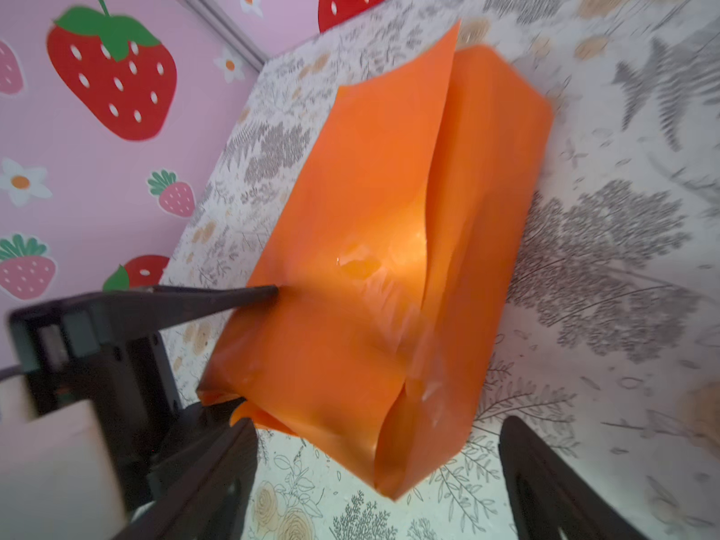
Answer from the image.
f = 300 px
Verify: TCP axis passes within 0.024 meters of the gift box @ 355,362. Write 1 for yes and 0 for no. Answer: 1
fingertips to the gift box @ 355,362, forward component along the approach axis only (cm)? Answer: 3.4 centimeters
